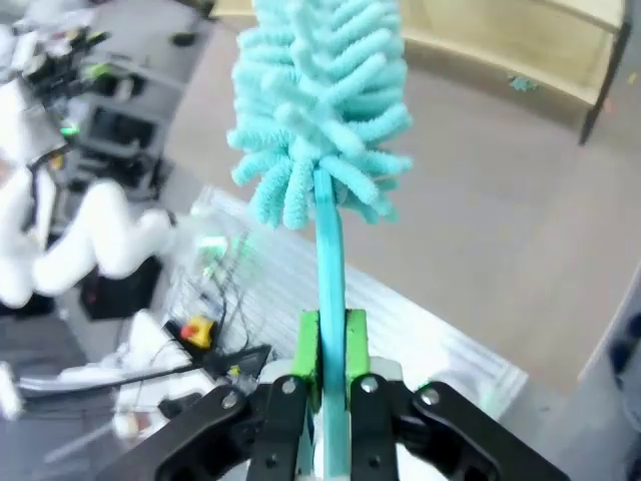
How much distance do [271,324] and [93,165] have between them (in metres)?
1.937

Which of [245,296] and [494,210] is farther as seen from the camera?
[245,296]

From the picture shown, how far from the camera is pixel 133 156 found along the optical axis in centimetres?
212.9

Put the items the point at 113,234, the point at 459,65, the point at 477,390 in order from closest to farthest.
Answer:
the point at 459,65 → the point at 477,390 → the point at 113,234

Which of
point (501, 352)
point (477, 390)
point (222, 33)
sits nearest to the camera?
point (501, 352)

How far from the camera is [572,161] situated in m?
0.492

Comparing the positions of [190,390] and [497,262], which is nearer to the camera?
[497,262]

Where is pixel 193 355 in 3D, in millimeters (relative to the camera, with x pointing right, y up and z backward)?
(-392, -330, -1039)

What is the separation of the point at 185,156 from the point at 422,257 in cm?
71.1

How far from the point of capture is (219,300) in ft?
3.460

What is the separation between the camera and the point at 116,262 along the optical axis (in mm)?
748

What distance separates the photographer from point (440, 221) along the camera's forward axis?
611mm

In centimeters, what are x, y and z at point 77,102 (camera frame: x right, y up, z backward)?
(-152.0, 90.7, -177.7)

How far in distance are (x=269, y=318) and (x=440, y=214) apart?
21.94 inches

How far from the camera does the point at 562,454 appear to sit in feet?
3.835

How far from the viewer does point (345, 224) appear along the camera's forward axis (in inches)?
27.77

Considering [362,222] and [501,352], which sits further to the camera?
[362,222]

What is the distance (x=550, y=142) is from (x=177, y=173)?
2299mm

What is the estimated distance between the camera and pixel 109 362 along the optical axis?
1.026 m

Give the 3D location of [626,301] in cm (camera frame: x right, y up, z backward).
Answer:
(49.9, -8.7, -43.8)

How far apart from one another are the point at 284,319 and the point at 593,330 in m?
0.725

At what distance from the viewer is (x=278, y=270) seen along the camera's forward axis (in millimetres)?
958

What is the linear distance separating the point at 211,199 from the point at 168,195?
146.3cm
